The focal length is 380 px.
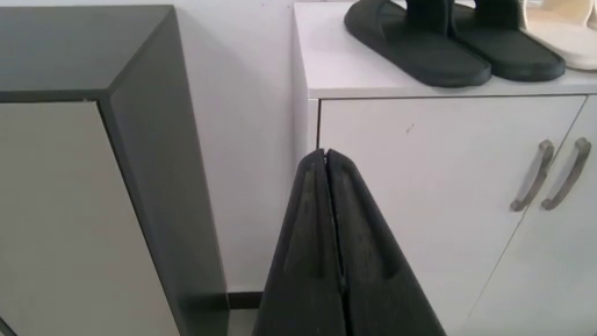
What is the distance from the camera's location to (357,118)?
34.8 centimetres

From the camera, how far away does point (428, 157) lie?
383 mm

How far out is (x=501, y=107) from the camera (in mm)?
356

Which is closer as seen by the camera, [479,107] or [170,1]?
[479,107]

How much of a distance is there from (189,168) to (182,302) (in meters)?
0.194

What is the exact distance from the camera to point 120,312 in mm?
494

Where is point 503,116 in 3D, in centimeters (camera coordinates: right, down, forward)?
(19.6, -4.9, 36.2)

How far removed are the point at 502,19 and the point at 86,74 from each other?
408mm

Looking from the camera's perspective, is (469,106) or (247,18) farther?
(247,18)

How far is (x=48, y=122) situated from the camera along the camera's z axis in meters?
0.323

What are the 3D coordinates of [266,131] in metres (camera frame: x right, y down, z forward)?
(-0.053, -0.059, 0.637)

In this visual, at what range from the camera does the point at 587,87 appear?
0.351m

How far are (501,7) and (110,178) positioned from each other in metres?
0.425

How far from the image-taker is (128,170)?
1.176 feet

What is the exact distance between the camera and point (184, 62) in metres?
0.553

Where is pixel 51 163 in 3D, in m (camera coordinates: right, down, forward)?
(-0.228, -0.004, 0.347)

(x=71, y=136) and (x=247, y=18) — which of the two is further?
(x=247, y=18)

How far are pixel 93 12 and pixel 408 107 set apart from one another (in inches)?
15.15

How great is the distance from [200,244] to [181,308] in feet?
0.421

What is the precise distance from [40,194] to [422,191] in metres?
0.391

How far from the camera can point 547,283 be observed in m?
0.539

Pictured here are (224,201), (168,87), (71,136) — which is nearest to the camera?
(71,136)

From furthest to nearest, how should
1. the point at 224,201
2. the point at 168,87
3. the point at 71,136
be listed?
the point at 224,201 → the point at 168,87 → the point at 71,136
